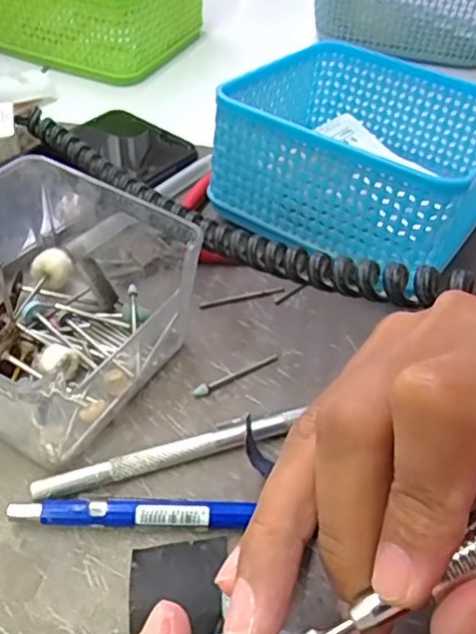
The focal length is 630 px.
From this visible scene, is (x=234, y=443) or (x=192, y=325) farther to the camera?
(x=192, y=325)

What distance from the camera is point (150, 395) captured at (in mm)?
263

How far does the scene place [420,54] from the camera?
0.499 m

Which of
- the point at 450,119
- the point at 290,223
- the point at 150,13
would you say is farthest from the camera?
the point at 150,13

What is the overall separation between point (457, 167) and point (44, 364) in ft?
0.877

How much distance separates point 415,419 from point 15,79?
0.386m

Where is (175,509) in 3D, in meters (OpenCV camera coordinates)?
(-0.022, 0.066, 0.220)

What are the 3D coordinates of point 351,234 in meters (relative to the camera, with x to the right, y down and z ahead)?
(0.053, -0.039, 0.292)

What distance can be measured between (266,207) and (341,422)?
0.186m

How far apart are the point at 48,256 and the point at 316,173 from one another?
129 millimetres

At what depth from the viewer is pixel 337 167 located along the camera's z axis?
0.275 meters

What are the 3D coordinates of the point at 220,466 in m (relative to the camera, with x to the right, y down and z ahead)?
(-0.007, 0.057, 0.243)

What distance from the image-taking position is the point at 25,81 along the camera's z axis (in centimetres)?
41.7

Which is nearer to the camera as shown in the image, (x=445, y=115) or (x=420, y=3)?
(x=445, y=115)

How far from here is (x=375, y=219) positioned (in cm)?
28.1

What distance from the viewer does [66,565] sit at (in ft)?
0.705

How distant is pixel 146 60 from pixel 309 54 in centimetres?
14.0

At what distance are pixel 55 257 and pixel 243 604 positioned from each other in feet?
0.637

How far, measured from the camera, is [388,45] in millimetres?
501

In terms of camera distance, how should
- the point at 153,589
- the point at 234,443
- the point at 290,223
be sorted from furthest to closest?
the point at 290,223
the point at 234,443
the point at 153,589

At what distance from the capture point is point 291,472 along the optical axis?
0.502ft

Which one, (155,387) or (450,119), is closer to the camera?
(155,387)

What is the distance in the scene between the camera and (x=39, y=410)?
9.65 inches
